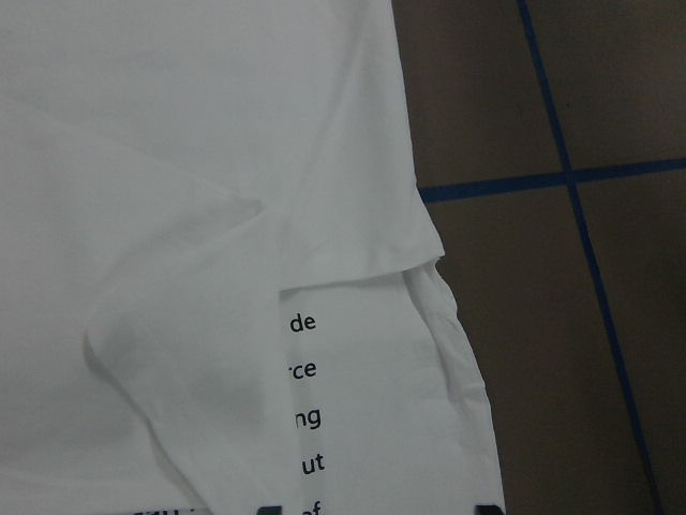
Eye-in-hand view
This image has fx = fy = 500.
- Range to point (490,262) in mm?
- 318 mm
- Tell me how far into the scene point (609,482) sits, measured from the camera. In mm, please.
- 330 mm
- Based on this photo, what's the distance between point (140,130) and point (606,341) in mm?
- 329 mm
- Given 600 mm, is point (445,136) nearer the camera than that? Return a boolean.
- true
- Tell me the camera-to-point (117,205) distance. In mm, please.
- 220 mm
